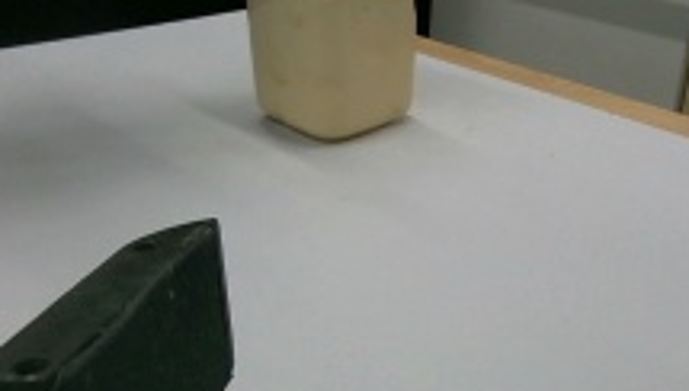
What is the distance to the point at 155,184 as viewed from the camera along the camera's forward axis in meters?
0.387

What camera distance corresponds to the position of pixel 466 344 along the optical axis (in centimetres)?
26.0

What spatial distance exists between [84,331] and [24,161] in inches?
14.74

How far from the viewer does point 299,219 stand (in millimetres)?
350

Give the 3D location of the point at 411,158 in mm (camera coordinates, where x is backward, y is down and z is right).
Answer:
(-412, -22, 41)

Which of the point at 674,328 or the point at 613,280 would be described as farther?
the point at 613,280

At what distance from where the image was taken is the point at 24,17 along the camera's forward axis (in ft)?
3.679

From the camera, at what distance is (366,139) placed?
0.436 metres

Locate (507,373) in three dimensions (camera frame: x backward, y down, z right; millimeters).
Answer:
(-245, 65, 59)

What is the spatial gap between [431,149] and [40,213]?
0.209m

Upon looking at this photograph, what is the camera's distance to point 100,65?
568 millimetres

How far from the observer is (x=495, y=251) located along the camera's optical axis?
318 mm

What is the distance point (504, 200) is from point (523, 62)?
4.816 ft

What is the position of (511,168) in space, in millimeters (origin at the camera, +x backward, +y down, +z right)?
(-398, -16, 98)

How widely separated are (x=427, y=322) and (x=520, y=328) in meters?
0.037

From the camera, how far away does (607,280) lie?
0.963ft

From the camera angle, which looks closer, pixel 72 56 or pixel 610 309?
pixel 610 309

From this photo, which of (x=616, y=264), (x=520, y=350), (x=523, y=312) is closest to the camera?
(x=520, y=350)

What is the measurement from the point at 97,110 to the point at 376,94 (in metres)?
0.185

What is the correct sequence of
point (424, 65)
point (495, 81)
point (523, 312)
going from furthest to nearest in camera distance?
1. point (424, 65)
2. point (495, 81)
3. point (523, 312)

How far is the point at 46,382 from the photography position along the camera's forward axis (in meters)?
0.062

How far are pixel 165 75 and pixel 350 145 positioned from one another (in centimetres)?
19.0
